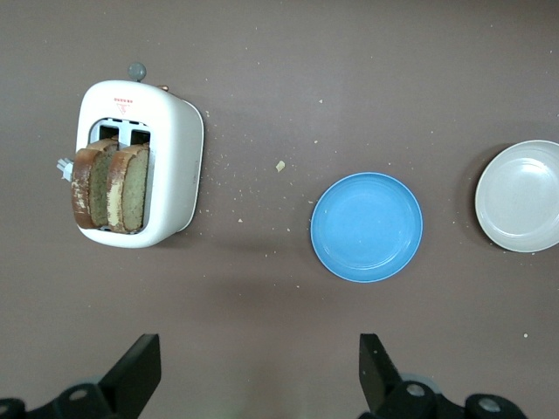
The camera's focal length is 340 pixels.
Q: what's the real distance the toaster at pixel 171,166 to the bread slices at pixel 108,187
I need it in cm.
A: About 9.4 centimeters.
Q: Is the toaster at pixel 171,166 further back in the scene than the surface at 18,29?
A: Nope.
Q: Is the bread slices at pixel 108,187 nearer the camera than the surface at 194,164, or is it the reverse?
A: The bread slices at pixel 108,187.
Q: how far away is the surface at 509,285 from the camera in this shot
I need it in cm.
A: About 63.9 centimeters.
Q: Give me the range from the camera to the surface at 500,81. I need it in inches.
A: About 22.9 inches.
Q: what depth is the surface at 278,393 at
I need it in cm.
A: About 67.6 centimeters.
